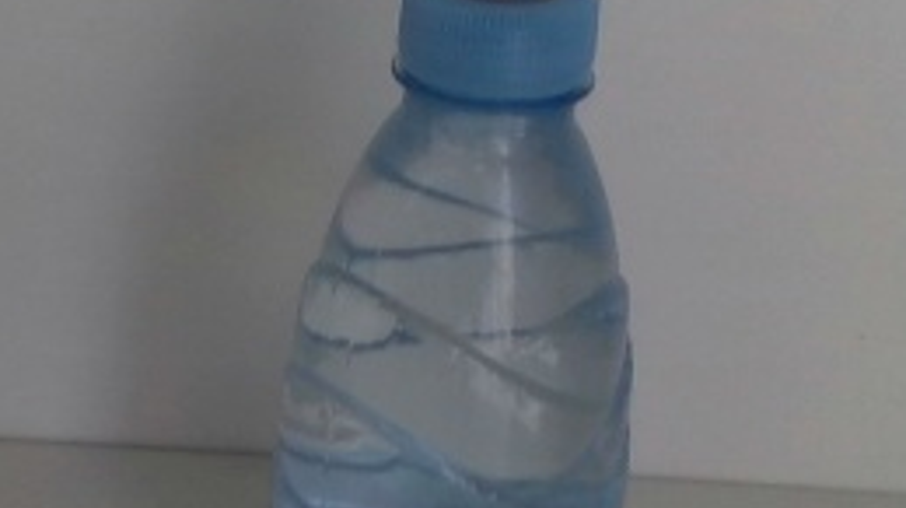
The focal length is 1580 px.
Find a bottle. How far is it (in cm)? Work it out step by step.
Position in the image: (473, 457)
Edges: (283, 382), (627, 427)
Span in pixels = √((627 − 283)² + (427 − 382)²) = 347 px
Physical span ≈ 6.3 cm
Depth = focal length × physical span / span in pixels = 1580 × 6.3 / 347 = 28.7 cm
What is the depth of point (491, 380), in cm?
27.1
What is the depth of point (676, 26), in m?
0.374
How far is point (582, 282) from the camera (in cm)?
27.4
